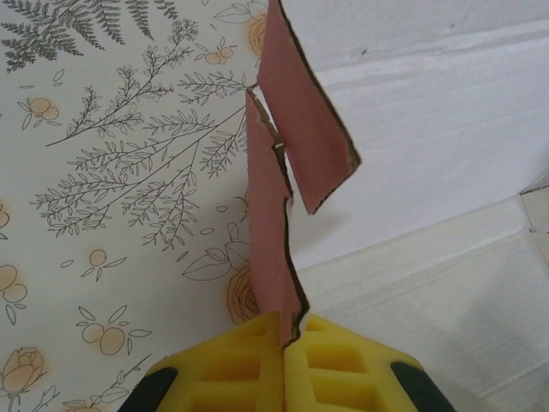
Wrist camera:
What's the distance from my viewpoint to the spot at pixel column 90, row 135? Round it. Close to 19cm.
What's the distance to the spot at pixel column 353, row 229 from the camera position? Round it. 18cm, roughly.
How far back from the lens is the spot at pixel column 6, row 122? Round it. Maybe 18cm.
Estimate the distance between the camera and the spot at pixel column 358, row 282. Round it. Roughly 20cm.
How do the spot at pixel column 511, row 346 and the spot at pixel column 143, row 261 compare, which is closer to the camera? The spot at pixel column 143, row 261, I think.
